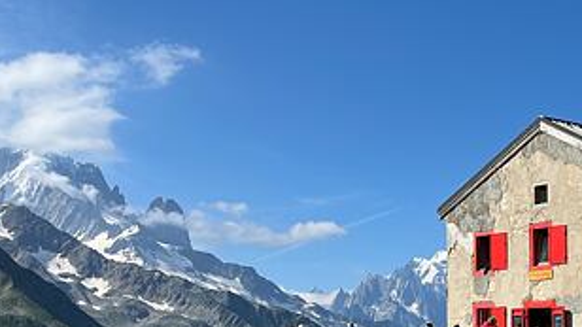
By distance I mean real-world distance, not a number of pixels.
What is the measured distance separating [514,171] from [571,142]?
2844mm

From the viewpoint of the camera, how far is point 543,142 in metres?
36.4

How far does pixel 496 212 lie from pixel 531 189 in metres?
1.92

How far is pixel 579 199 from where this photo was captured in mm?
34512

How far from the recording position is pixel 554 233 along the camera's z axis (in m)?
35.2

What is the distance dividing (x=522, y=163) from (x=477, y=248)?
12.5 feet

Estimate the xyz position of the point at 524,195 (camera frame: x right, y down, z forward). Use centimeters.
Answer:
(855, 118, 3676)

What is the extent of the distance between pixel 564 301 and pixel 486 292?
3779 mm

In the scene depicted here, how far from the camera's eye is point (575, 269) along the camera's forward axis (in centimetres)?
3408

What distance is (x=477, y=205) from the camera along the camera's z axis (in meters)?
38.7

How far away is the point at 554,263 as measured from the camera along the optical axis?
35.0m

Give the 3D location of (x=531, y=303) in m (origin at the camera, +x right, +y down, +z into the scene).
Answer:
(8.55, 4.96, 35.65)

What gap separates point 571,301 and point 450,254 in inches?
262

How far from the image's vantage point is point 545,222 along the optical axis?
35719 mm

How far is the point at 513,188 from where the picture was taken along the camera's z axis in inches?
1469

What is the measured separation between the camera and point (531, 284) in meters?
35.8

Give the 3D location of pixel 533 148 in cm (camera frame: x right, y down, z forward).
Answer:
(889, -55, 3670)
